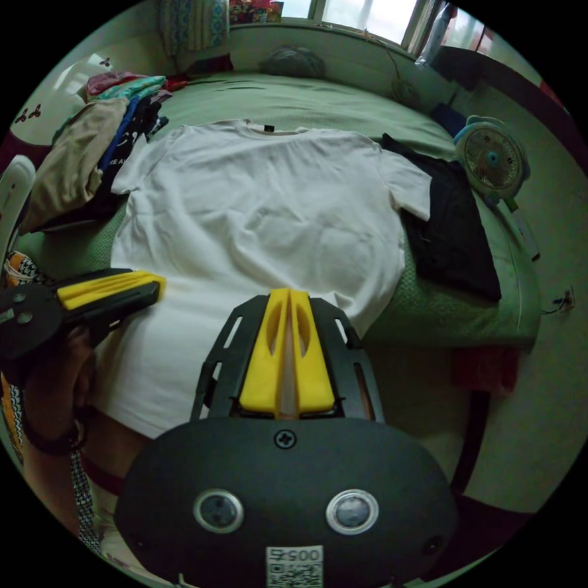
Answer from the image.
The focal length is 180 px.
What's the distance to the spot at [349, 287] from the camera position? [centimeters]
23.9 centimeters
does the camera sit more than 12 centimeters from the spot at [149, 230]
yep
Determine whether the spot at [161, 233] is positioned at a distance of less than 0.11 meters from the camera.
nope
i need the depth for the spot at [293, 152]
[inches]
12.0 inches
